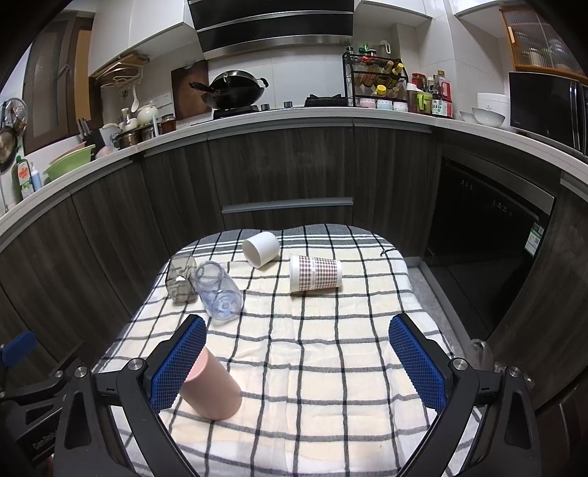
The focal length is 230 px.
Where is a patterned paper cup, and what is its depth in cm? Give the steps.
Pixel: (309, 272)
Edge pixels: (290, 273), (341, 273)
Size in the image = 341 − 290 = 51 px
Real size ≈ 9.3 cm
Distance from the camera = focal length × real size / size in the image = 230 × 9.3 / 51 = 41.9 cm
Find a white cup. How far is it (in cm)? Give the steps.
Pixel: (262, 247)
Edge pixels: (245, 257), (278, 240)
Size in the image = √((278 − 245)² + (257 − 240)²) = 37 px
Real size ≈ 8.2 cm
Distance from the camera = focal length × real size / size in the image = 230 × 8.2 / 37 = 51.0 cm
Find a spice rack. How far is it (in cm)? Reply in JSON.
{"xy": [362, 75], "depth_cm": 93.7}
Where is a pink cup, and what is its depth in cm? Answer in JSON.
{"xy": [209, 388], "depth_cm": 19.6}
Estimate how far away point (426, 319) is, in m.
0.337
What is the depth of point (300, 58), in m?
1.007
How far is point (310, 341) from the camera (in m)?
0.330
